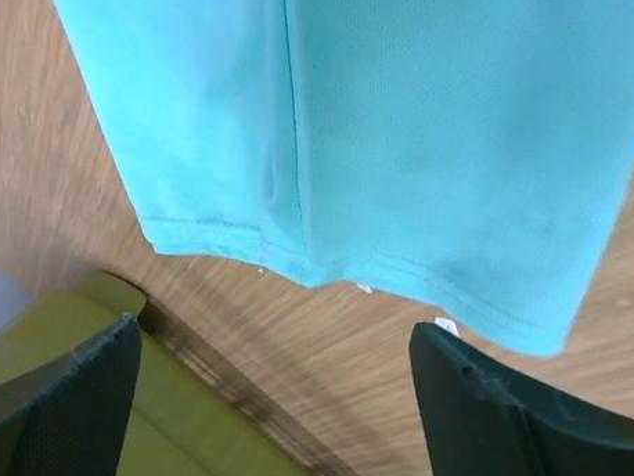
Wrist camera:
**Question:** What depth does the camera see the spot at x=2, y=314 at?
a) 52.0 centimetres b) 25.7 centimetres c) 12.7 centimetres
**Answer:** a

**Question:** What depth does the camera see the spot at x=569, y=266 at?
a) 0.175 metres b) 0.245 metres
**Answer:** a

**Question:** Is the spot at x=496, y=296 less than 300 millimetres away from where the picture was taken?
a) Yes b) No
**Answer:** a

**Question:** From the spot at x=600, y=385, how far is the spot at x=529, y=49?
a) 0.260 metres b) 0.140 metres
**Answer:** b

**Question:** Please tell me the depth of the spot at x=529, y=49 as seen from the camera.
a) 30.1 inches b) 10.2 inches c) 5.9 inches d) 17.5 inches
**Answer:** c

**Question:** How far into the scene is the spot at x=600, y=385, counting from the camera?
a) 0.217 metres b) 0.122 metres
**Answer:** a

